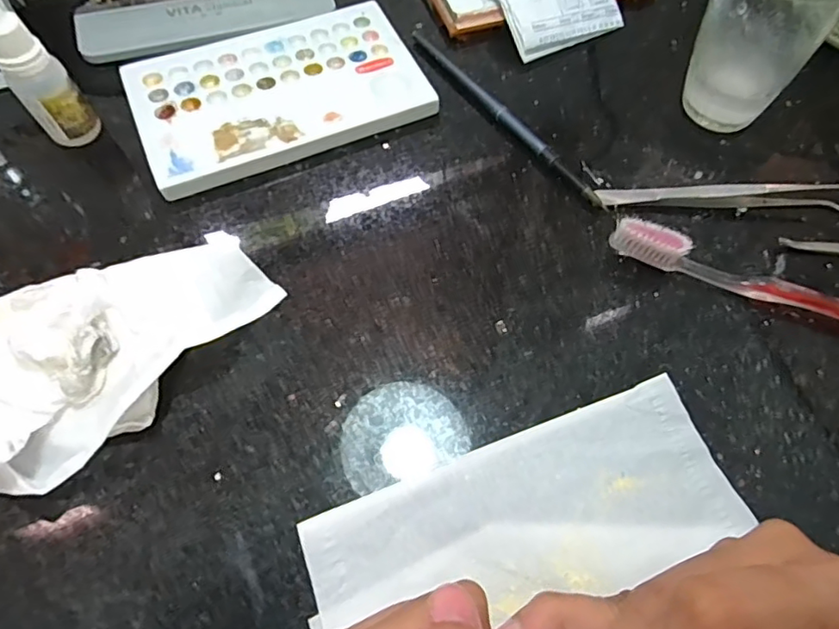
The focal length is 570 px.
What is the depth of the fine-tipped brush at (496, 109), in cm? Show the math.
Edge pixels: (412, 39), (601, 201)
Real span across the line of sight ≈ 14.5 cm
Span in pixels = √((601 - 412)² + (201 - 39)²) = 249 px
Distance = focal length · real span / span in pixels = 570 · 14.5 / 249 = 33.2 cm
